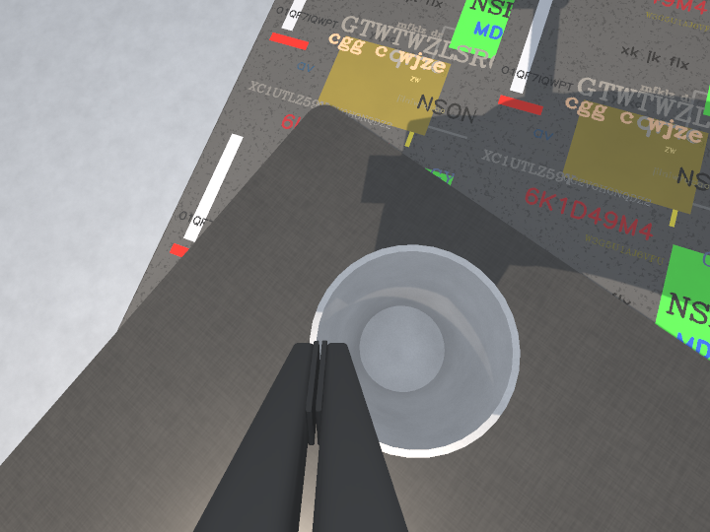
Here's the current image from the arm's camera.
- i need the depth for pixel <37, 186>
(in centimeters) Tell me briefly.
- Around 117.4 centimeters.
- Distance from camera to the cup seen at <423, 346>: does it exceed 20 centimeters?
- Yes.
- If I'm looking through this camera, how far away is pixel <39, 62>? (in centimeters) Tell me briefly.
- The depth is 126.8 centimeters.
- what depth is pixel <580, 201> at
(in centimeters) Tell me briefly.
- 29.0 centimeters from the camera.
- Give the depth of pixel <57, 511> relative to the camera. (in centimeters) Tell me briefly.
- 26.7 centimeters, roughly.
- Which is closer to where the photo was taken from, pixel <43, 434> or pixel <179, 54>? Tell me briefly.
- Pixel <43, 434>, by the look of it.
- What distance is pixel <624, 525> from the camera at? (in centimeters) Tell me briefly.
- Depth: 24.3 centimeters.
